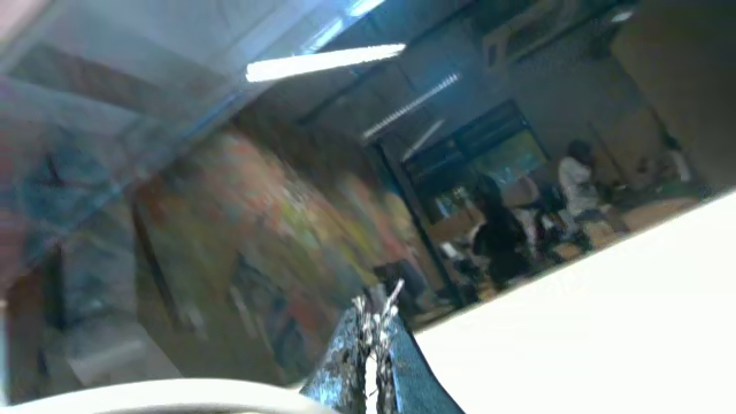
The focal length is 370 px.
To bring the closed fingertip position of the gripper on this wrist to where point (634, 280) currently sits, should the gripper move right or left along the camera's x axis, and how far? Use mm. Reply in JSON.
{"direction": "right", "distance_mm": 280}

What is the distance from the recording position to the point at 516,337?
41.6 cm

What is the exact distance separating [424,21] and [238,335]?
51.86 inches

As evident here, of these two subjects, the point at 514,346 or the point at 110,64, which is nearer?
the point at 514,346

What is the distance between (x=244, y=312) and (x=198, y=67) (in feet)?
2.72

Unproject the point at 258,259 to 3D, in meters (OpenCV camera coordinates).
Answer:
(-0.385, 0.196, 1.352)

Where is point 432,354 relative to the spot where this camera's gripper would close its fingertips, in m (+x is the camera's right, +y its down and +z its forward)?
(0.082, 0.144, 0.351)

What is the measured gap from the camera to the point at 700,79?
0.91 meters

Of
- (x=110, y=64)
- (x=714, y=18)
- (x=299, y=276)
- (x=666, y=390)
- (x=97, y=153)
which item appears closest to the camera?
(x=666, y=390)

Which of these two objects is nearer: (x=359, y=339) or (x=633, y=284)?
(x=359, y=339)

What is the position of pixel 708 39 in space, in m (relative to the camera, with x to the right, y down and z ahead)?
(0.856, -0.411, 0.921)

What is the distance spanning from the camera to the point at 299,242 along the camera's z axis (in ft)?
4.57

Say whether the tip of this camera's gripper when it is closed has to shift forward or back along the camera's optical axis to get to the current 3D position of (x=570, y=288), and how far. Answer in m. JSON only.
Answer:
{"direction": "forward", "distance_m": 0.311}

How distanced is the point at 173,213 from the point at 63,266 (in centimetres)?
40.8

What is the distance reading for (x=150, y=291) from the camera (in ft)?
3.67

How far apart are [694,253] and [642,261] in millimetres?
44

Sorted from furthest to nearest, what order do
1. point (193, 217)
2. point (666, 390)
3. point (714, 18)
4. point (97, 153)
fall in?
point (193, 217)
point (714, 18)
point (97, 153)
point (666, 390)

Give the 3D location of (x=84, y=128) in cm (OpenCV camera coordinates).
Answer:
(-61.0, -16.8, 80.4)

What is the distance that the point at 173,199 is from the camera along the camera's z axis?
126.9cm

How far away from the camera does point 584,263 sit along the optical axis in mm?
420

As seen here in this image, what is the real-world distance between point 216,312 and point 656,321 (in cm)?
121.7

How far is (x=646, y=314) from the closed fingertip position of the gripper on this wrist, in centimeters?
41.1

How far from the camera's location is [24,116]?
735 mm

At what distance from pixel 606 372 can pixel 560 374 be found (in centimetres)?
4.4

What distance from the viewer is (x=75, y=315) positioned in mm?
867

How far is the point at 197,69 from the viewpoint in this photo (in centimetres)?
85.7

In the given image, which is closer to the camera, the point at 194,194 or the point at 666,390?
the point at 666,390
